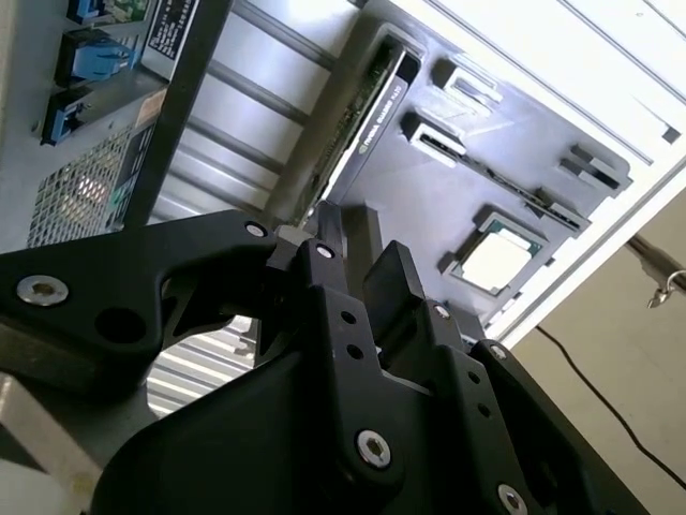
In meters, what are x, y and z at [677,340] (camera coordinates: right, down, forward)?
(1.203, 0.300, 1.502)

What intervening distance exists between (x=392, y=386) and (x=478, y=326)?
285 mm

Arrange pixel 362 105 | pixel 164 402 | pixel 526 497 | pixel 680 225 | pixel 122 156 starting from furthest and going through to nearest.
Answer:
1. pixel 680 225
2. pixel 164 402
3. pixel 122 156
4. pixel 362 105
5. pixel 526 497

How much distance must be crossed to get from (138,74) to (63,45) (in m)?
0.120

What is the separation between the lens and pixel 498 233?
0.306 metres

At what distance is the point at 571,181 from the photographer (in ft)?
0.982

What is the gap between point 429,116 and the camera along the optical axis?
0.897 ft

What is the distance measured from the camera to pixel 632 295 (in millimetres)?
1378

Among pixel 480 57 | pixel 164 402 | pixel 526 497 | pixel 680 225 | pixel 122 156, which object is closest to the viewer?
pixel 526 497

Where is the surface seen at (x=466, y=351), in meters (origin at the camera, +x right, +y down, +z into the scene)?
(0.033, 0.025, 0.110)

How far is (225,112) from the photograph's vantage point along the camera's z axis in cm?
27.8

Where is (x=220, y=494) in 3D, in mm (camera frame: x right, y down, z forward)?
(-15, 30, 53)

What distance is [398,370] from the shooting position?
11.2 centimetres

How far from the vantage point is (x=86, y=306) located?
0.212 feet

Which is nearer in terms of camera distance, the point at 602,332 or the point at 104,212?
the point at 104,212

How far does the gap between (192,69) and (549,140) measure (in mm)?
232

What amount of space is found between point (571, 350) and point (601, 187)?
143.5 centimetres

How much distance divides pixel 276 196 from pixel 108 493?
10.52 inches

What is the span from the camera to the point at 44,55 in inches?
4.61

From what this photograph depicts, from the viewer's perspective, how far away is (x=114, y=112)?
187 mm

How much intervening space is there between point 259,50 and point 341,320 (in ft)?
0.745

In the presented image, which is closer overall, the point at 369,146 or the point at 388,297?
the point at 388,297
